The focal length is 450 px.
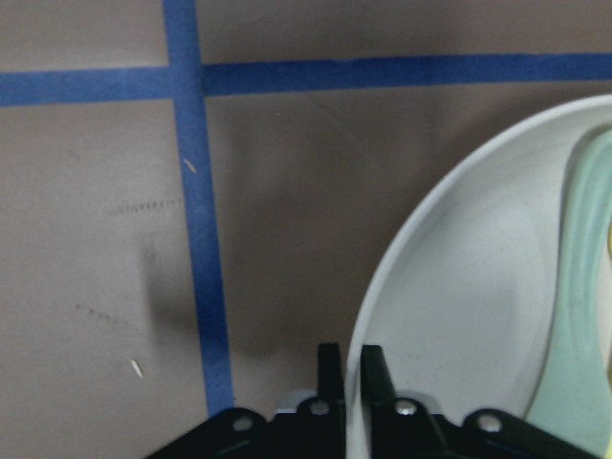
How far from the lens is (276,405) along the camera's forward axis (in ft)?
0.603

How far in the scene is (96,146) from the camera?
0.498 ft

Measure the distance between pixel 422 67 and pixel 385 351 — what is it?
0.361ft

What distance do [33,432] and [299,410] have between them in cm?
12.4

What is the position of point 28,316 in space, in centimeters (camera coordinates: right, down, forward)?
(-10.2, 3.2, 15.9)

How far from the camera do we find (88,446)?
17.3cm

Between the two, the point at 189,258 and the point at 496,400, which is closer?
the point at 189,258

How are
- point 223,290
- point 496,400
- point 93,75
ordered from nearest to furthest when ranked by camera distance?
1. point 93,75
2. point 223,290
3. point 496,400

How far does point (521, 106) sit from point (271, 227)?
109mm

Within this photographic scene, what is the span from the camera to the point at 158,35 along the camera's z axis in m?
0.148

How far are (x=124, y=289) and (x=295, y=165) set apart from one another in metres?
0.077

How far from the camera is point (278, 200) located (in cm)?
16.7

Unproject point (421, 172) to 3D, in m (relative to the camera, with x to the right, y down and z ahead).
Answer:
(0.042, -0.022, 0.175)

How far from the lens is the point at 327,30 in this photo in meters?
0.157

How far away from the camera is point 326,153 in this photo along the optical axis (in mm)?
166

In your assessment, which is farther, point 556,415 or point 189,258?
point 556,415

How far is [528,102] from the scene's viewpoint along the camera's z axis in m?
0.176

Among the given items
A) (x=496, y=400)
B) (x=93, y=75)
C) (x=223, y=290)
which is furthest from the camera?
(x=496, y=400)

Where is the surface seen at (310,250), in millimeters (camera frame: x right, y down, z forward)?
(-1, 8, 173)

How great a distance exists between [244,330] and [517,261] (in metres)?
0.115

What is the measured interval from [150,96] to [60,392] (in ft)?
0.376

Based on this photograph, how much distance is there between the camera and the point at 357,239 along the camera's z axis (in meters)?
0.176

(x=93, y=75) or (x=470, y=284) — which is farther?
(x=470, y=284)
